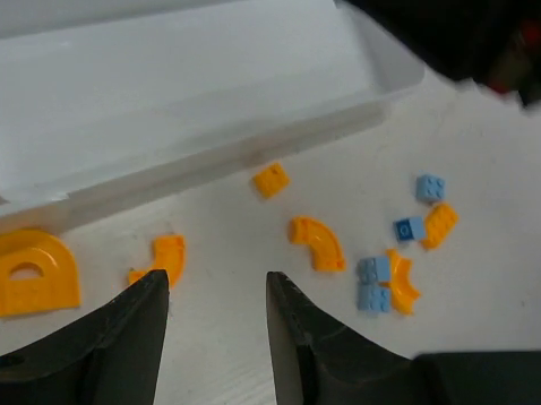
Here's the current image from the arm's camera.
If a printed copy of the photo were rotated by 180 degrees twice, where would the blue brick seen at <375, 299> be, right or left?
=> right
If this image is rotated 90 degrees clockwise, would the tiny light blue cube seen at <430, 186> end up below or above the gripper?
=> below
